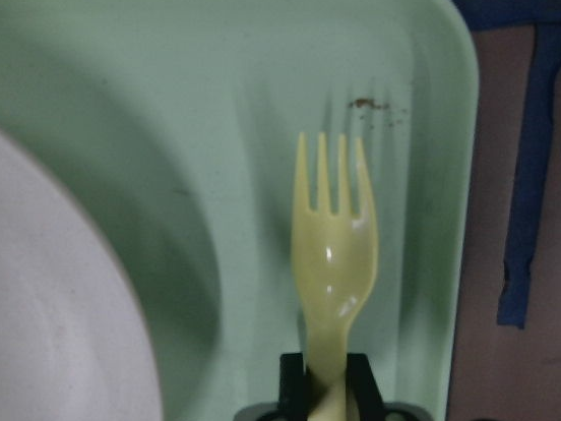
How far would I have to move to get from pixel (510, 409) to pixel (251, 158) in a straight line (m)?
Estimated: 0.135 metres.
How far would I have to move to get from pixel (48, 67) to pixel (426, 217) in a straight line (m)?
Estimated: 0.121 metres.
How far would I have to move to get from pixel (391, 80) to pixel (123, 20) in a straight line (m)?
Estimated: 0.078 metres.
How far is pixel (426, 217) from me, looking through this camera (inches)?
It's 5.8 inches away.
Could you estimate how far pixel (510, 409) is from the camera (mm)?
About 174 millimetres.
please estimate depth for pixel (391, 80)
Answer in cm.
Close to 13.6 centimetres.
